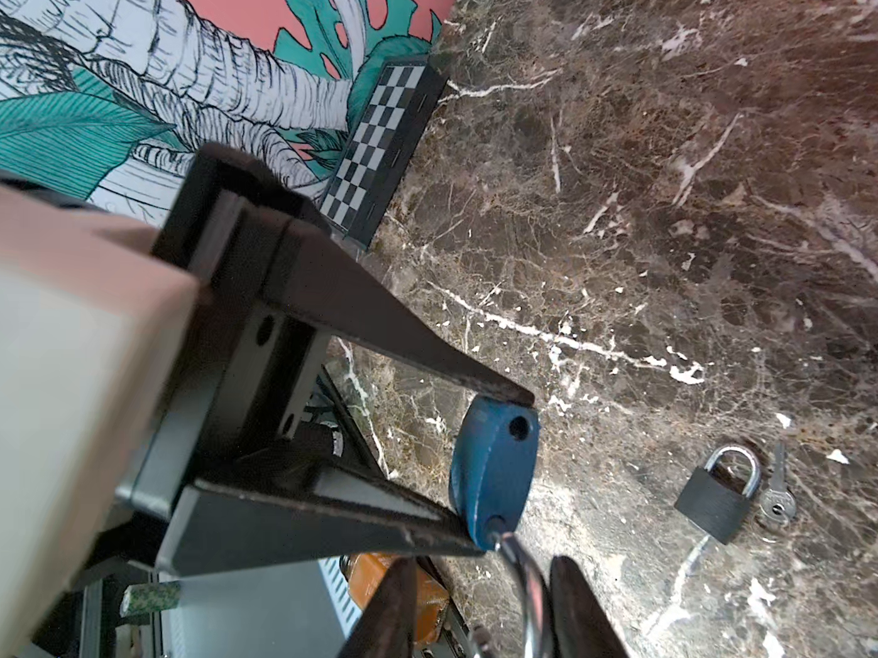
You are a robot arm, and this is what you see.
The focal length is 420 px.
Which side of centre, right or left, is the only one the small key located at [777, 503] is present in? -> right
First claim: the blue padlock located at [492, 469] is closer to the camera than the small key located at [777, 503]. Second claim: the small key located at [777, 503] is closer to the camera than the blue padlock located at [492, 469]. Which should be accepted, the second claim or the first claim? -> the first claim
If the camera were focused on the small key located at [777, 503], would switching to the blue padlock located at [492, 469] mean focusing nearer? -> yes
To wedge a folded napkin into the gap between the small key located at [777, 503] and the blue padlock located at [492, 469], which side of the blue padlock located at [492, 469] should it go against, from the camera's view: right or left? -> right
